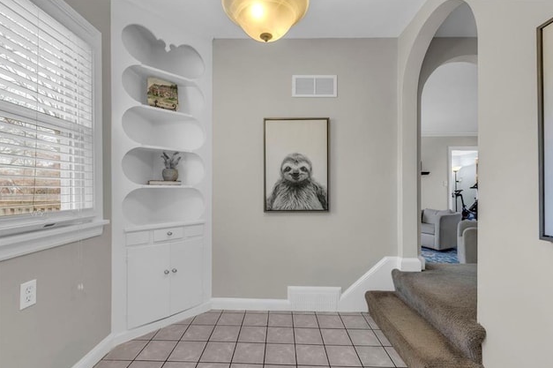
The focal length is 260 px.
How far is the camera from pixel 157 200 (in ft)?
8.39

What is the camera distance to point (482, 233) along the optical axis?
55.7 inches

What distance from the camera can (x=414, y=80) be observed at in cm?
242

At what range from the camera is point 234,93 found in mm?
2572

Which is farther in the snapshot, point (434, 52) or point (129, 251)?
point (434, 52)

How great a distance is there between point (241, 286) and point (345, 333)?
3.40ft

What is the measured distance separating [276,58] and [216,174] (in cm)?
128

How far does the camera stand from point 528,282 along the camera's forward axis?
1.14 meters

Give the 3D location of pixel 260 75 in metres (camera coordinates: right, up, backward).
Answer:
(-0.15, 1.07, -2.57)

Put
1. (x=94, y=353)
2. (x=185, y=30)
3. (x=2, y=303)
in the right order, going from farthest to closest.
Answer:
1. (x=185, y=30)
2. (x=94, y=353)
3. (x=2, y=303)

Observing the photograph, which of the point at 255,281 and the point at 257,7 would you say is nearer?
the point at 257,7

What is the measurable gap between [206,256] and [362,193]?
1.64m

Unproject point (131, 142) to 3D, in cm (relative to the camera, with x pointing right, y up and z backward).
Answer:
(-117, 33, -211)

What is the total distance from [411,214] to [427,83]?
7.96ft

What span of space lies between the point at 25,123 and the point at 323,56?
2.33 m

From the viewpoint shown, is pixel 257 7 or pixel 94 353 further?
pixel 94 353

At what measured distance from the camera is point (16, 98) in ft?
4.33

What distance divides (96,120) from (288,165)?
158 centimetres

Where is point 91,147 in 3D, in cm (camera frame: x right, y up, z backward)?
(-131, 25, -184)

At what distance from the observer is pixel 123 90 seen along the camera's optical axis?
207 centimetres

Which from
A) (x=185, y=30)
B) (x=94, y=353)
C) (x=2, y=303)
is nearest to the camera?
(x=2, y=303)

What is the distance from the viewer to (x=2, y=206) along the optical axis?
1252 millimetres

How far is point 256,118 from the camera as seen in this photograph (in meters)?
2.57
